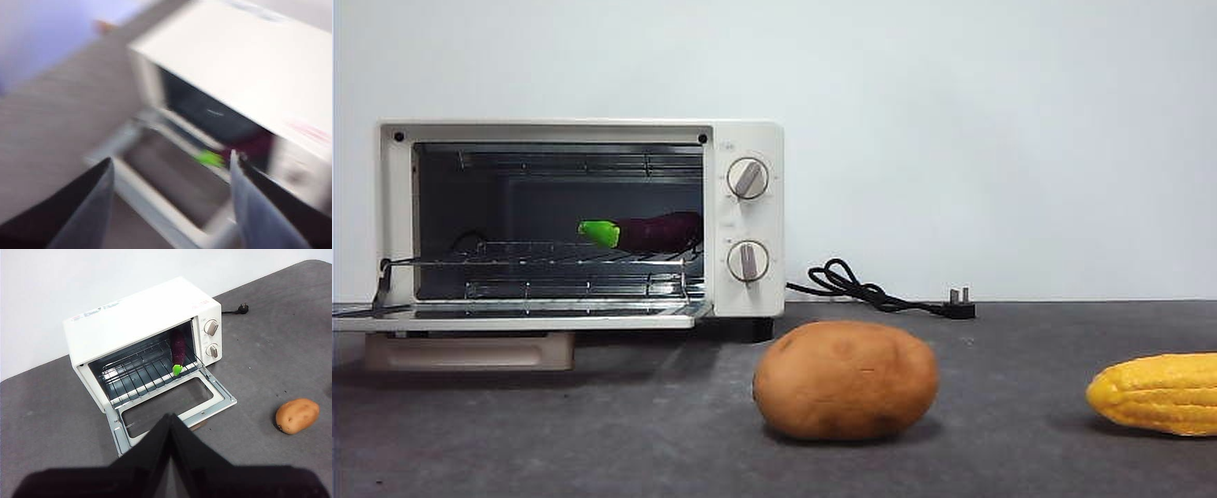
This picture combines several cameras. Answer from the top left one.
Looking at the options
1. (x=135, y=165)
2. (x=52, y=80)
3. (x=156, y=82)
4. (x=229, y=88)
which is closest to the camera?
(x=229, y=88)

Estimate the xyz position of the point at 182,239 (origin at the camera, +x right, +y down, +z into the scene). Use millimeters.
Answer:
(25, 170, 539)

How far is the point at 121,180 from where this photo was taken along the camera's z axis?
2.011 ft

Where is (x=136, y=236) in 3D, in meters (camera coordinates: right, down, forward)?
(-0.047, 0.181, 0.598)

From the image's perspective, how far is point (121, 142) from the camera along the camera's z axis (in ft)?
2.327

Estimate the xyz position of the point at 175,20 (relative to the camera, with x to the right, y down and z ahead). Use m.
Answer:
(0.016, -0.180, 0.600)

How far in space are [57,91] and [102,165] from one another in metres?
0.748

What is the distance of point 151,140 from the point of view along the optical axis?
0.705m

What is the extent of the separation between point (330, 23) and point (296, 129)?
1.228 feet

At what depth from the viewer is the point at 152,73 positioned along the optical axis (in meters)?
0.617

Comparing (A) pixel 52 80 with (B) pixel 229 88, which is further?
(A) pixel 52 80

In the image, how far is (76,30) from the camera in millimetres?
1565

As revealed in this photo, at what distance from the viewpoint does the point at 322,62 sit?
48.8 centimetres

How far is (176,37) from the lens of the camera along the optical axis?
57.1cm

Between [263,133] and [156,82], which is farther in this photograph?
[156,82]

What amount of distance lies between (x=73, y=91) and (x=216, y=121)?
1.138ft

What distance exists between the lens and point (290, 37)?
0.529 meters

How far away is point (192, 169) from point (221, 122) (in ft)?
0.341

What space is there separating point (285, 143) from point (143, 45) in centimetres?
27.4

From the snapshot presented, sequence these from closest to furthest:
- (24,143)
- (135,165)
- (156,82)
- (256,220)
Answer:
(256,220) → (156,82) → (135,165) → (24,143)

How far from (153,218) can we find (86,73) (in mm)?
426

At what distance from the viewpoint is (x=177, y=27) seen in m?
0.587

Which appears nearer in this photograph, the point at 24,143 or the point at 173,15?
the point at 24,143
